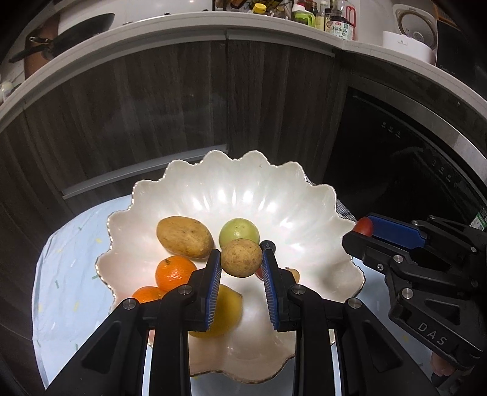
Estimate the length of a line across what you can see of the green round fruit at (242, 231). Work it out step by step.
Real size ≈ 4.4 cm
Opposite edges: (219, 234), (258, 230)
Size in pixels = √((258 - 219)² + (234 - 230)²) = 39 px
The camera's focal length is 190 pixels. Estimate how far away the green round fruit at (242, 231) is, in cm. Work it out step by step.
Depth = focal length · real size / size in pixels = 190 · 4.4 / 39 = 21.4 cm
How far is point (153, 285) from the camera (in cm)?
18.5
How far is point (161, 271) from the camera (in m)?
0.168
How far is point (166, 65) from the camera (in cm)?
31.2
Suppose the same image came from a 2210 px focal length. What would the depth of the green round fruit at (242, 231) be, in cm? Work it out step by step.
Depth = focal length · real size / size in pixels = 2210 · 4.4 / 39 = 249.3 cm
